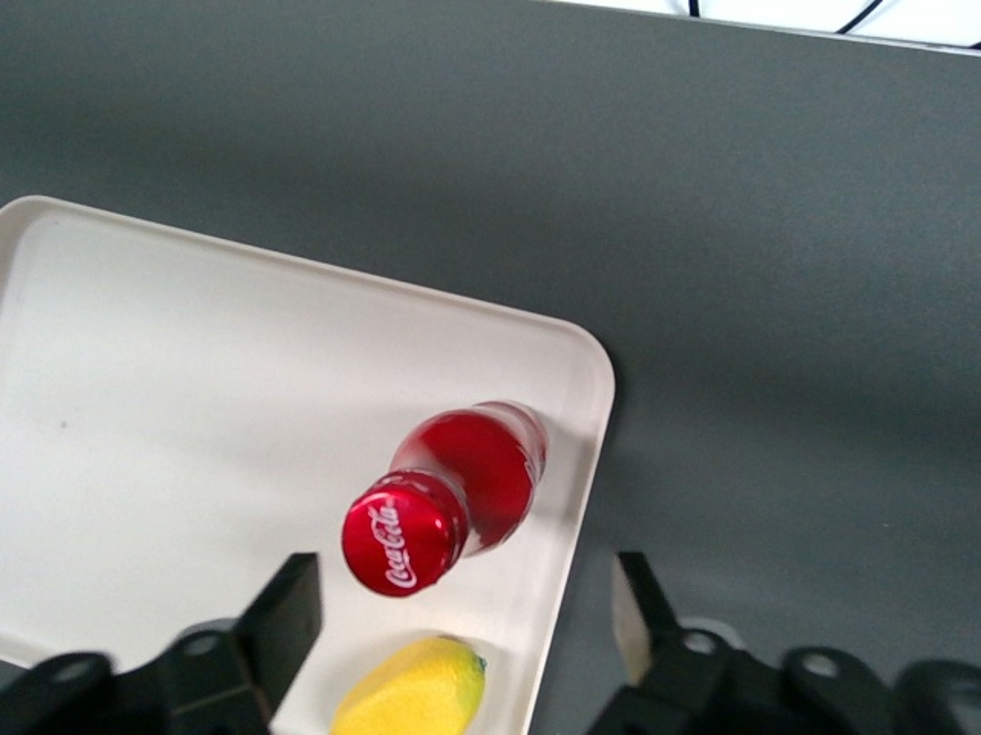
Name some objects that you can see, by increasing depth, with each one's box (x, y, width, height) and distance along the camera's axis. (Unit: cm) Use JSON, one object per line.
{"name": "red coca-cola bottle", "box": [342, 401, 205, 196], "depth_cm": 17.8}
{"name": "yellow lemon", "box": [330, 637, 156, 98], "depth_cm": 27.8}
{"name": "white tray", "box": [0, 198, 613, 537], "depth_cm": 33.8}

